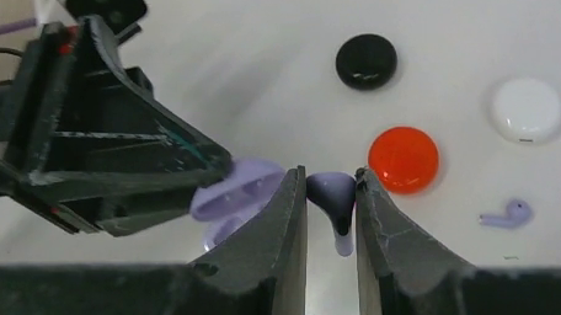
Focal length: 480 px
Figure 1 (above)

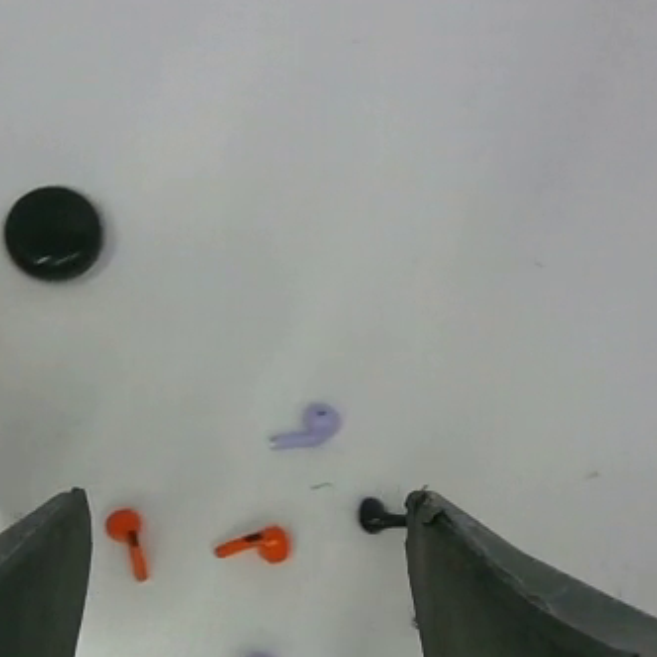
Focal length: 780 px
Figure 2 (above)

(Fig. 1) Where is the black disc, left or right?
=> Right
